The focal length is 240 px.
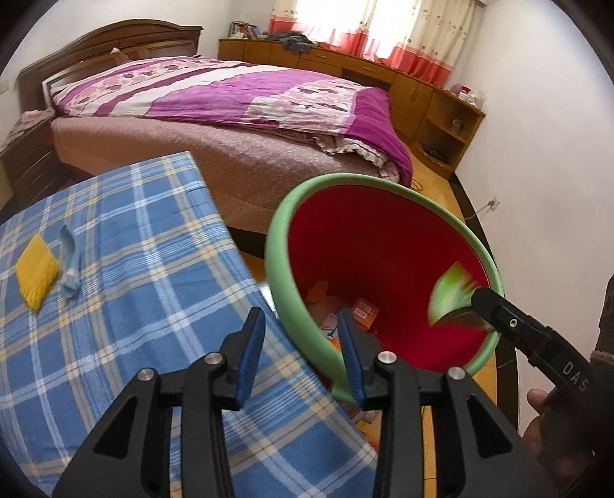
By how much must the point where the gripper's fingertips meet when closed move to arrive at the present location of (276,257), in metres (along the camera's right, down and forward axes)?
(-0.019, -0.032, 0.036)

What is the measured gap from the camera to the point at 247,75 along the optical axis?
1102 millimetres

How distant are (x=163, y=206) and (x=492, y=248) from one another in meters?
1.587

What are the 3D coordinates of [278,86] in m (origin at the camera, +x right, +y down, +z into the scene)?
(-0.117, -0.761, 0.873)

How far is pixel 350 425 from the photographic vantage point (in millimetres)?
124

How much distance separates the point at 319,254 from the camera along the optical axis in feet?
1.116

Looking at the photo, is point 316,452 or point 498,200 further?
point 498,200

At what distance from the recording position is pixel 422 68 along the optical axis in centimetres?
198.4

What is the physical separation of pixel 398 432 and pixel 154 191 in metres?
0.297

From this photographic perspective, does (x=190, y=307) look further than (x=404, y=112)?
No

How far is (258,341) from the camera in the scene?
0.101 metres

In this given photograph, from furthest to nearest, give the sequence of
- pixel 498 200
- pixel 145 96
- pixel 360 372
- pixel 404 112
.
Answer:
1. pixel 404 112
2. pixel 498 200
3. pixel 145 96
4. pixel 360 372

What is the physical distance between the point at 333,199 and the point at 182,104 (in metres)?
0.712

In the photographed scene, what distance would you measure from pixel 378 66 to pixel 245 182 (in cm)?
256.9

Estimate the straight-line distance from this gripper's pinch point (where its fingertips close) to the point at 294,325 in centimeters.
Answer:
2.2

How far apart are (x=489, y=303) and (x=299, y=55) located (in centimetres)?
309.0

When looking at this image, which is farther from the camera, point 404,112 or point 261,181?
point 404,112

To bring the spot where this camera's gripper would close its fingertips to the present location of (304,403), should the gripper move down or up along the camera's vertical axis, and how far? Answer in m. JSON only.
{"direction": "down", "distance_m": 0.062}

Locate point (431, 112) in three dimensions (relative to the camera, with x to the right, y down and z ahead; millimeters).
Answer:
(1306, -1441, 1837)

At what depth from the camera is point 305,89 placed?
90.2 cm

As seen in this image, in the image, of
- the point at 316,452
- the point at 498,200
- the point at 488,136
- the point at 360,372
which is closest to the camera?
the point at 360,372

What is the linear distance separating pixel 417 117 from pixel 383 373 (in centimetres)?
277.3

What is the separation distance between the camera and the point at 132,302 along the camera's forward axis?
0.473ft

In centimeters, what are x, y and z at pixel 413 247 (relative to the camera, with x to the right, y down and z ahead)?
(15.3, -0.9, 30.7)

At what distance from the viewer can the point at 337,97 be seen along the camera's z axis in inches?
35.06

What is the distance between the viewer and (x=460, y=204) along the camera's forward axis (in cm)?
162.7

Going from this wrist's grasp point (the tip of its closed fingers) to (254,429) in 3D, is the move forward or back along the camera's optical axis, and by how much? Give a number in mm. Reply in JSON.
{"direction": "back", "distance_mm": 18}
